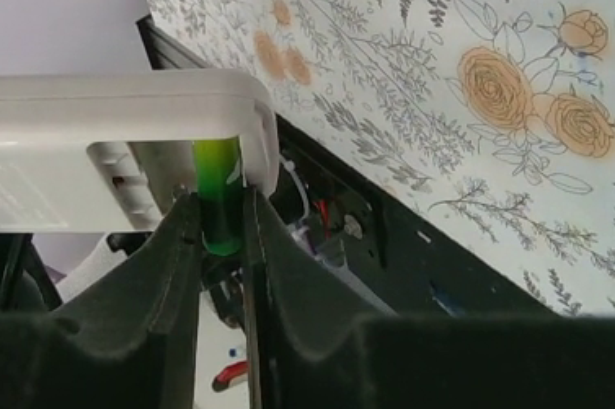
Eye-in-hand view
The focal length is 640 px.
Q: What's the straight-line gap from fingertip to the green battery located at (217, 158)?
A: Roughly 2.3 centimetres
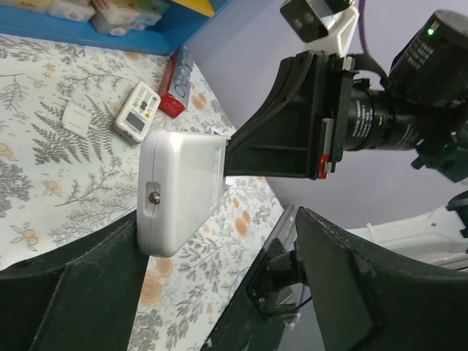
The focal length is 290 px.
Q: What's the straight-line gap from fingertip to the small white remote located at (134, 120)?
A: Roughly 33.7 centimetres
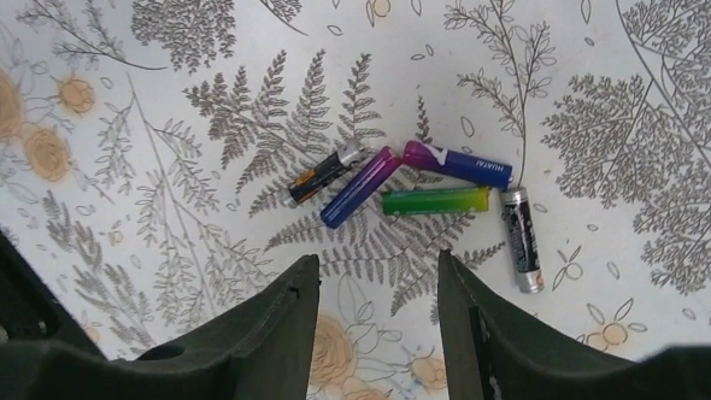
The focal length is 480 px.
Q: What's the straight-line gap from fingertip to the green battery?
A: Roughly 5.0 centimetres
